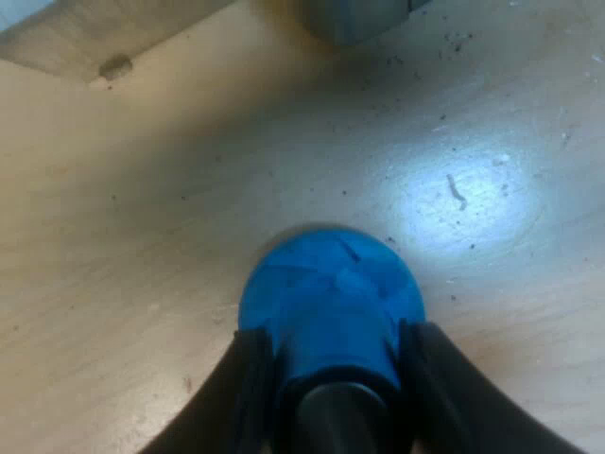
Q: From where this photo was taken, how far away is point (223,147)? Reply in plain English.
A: Estimated at 15.6 cm.
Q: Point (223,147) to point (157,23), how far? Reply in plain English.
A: Just about 3.5 cm.
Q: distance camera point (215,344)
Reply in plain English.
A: The camera is 16.5 cm from point (215,344).
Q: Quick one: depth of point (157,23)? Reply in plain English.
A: I'd say 13.6 cm.
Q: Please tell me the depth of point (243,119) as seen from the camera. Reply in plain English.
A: I'd estimate 15.5 cm.
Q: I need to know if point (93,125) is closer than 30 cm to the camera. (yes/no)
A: yes
